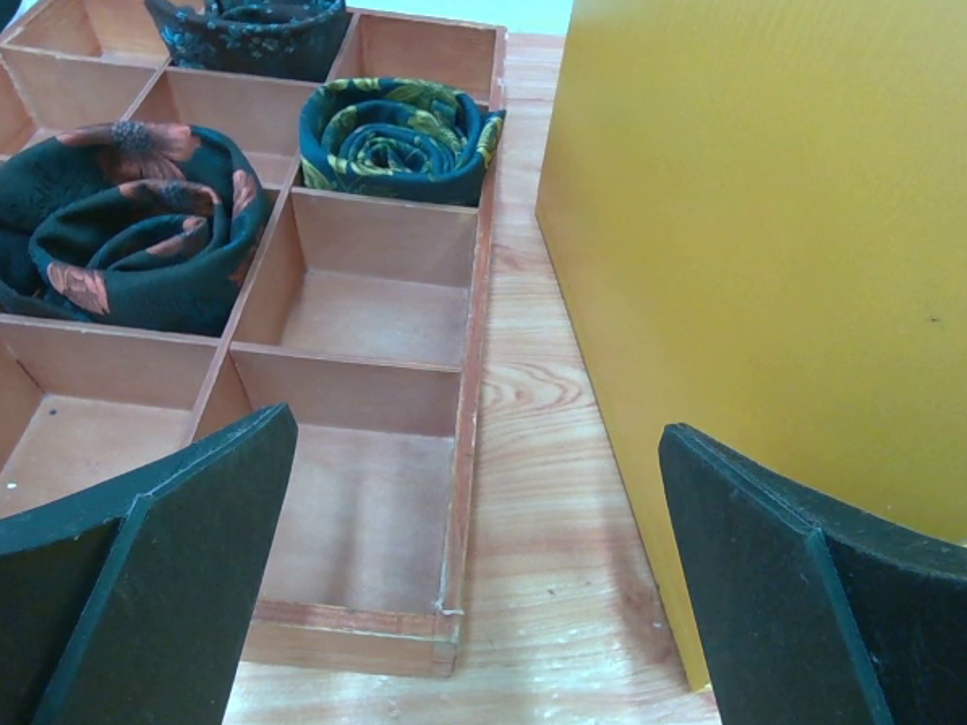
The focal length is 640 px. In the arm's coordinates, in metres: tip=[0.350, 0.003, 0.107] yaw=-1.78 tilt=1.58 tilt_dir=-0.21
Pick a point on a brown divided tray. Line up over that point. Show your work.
Brown divided tray: pixel (357, 327)
Going straight down, the gripper lands at: (466, 519)
Gap right in the picture ~ -0.052 m
Gap up in the picture ~ 0.109 m
Picture right, in the arm's axes = (cos(yaw), sin(yaw)) = (cos(-1.78), sin(-1.78)) = (-0.208, -0.978)
Picture up, in the arm's axes = (-sin(yaw), cos(yaw)) = (0.978, -0.208)
Move = gap right * picture right + gap up * picture up = -0.052 * (-0.208, -0.978) + 0.109 * (0.978, -0.208) = (0.117, 0.028) m
Goal = tip + move = (0.350, 0.003) + (0.117, 0.028) = (0.467, 0.031) m
Distance to move = sqrt(0.117**2 + 0.028**2) = 0.120 m
Lined up already (within 0.02 m)? 0.120 >= 0.02, so no
